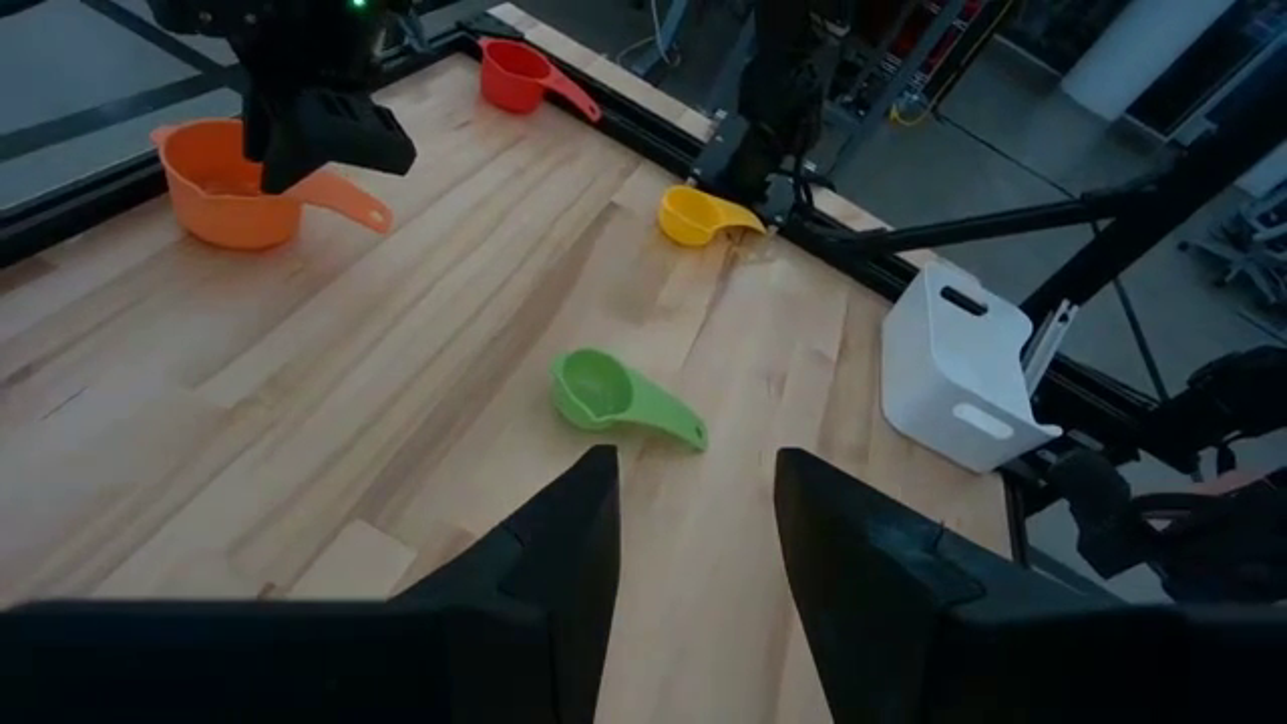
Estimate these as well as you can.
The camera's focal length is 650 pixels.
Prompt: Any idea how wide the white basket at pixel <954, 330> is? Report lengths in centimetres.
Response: About 20 cm.

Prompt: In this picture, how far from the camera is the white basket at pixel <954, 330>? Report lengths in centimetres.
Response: It's about 66 cm away.

